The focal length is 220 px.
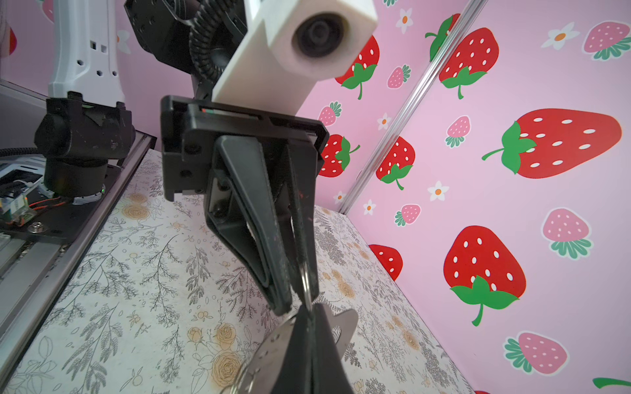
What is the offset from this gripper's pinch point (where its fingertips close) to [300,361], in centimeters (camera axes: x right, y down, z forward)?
(-0.2, -0.4, -3.0)

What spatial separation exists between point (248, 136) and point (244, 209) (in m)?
0.037

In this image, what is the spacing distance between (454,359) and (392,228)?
0.369 meters

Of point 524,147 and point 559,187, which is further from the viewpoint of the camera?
point 524,147

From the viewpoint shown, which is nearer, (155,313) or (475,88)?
(155,313)

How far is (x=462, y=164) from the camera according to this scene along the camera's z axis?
2.179 feet

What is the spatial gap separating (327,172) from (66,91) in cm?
72.1

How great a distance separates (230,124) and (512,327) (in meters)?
0.680

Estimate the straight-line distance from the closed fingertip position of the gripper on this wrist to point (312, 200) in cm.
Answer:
5.3

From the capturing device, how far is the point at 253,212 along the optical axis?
102 millimetres

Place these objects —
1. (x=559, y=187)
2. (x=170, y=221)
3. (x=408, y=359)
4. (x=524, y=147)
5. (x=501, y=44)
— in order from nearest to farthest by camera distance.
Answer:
(x=170, y=221) < (x=408, y=359) < (x=559, y=187) < (x=524, y=147) < (x=501, y=44)

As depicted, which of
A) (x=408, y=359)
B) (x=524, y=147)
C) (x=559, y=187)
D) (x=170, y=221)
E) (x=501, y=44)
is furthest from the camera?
(x=501, y=44)

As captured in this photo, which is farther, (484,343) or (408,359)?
(484,343)

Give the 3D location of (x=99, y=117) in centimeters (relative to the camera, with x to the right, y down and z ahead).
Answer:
(-28.6, -9.4, 29.7)

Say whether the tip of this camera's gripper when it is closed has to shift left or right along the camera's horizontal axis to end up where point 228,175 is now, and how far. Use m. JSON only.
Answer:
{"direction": "left", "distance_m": 0.042}

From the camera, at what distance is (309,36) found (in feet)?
0.270

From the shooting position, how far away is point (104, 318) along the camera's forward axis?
24.8 cm

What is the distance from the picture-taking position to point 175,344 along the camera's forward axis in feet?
0.860

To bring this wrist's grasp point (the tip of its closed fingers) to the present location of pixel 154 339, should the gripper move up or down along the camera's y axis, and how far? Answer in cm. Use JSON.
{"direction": "down", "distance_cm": 11.0}

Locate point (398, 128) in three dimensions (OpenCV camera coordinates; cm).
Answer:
(34.1, -23.5, 87.5)

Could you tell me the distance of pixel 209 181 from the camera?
0.418 ft

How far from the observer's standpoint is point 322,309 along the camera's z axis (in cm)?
8.8

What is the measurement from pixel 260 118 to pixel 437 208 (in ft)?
2.298

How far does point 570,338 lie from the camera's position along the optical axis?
41.9cm

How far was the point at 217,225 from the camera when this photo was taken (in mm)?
133

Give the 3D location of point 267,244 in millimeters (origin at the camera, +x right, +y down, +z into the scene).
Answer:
(-20, 22, 100)

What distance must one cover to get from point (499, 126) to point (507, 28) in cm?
29.9
